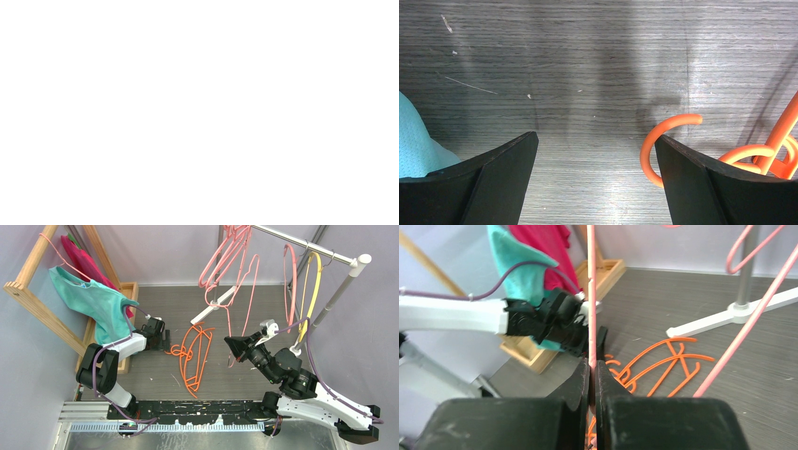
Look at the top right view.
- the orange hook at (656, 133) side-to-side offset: 1.7 in to the right
